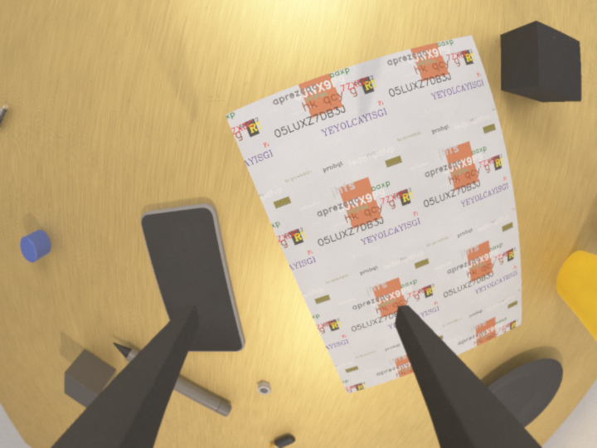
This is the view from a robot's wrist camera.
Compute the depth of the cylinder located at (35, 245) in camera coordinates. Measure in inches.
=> ~9.1in.
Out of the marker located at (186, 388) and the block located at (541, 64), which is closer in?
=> The block.
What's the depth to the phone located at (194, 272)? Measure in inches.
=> ~9.8in.
